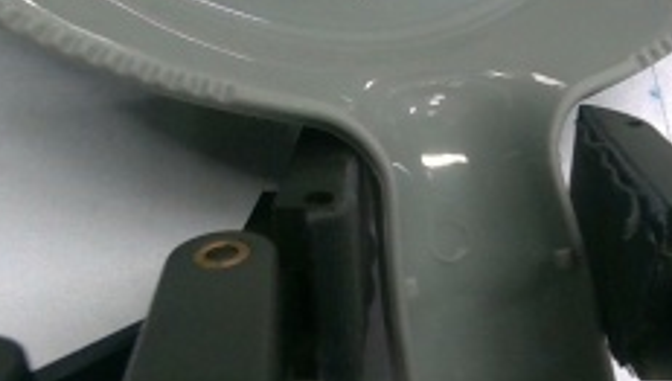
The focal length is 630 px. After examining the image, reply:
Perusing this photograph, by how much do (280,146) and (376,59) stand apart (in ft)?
0.07

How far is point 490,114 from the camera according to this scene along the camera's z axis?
101 millimetres

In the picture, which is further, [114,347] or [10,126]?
[10,126]

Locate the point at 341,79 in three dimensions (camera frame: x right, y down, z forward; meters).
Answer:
(0.001, -0.017, 0.102)

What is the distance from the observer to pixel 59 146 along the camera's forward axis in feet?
0.35

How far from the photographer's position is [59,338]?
10.3 cm

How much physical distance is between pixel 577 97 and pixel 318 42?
0.05 meters

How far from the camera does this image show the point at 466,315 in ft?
0.29

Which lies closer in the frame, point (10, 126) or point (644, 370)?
point (644, 370)

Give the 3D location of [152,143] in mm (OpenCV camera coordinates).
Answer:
(-30, -8, 110)

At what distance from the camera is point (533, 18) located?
11.9cm

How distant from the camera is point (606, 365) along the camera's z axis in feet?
0.28

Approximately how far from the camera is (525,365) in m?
0.09

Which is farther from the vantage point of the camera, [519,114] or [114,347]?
[519,114]

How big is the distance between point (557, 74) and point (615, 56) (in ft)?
0.04

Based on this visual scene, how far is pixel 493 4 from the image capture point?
0.405 ft

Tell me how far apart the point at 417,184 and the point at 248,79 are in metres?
0.03

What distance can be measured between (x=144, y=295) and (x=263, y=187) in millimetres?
25

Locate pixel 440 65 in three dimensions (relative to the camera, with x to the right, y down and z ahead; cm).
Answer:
(1.8, -2.1, 10.7)

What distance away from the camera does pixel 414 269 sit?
0.09 metres

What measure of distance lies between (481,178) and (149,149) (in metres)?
0.06
